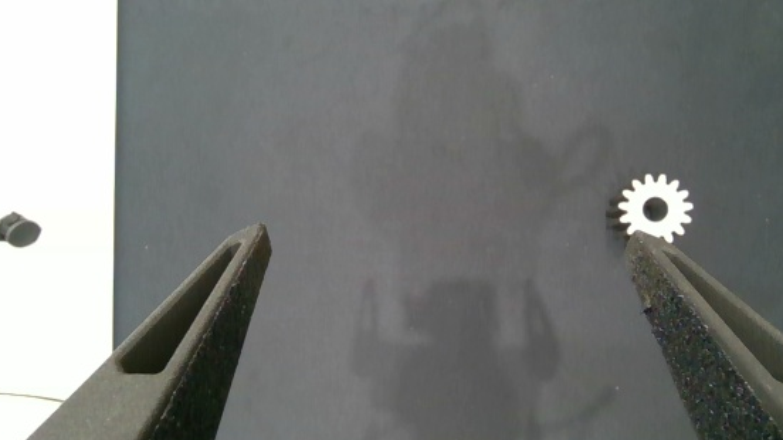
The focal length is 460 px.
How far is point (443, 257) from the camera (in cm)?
31.0
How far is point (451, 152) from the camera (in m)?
0.312
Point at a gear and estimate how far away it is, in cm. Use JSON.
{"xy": [654, 206], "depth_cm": 28.3}
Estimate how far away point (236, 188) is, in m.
0.326
